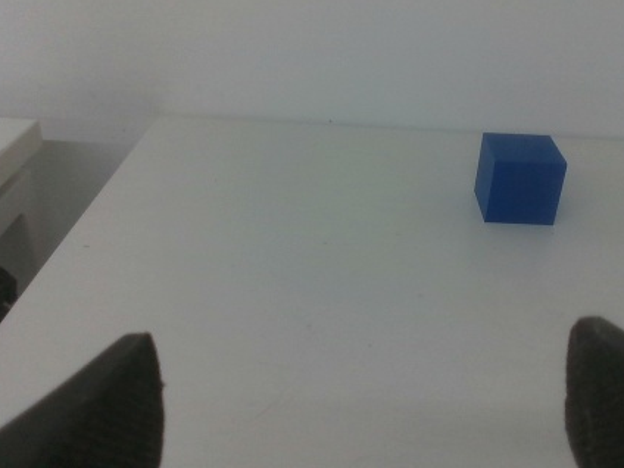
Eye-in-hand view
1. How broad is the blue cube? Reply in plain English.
Approximately 6.0 centimeters.
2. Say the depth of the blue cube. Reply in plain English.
That's 46.5 centimeters.
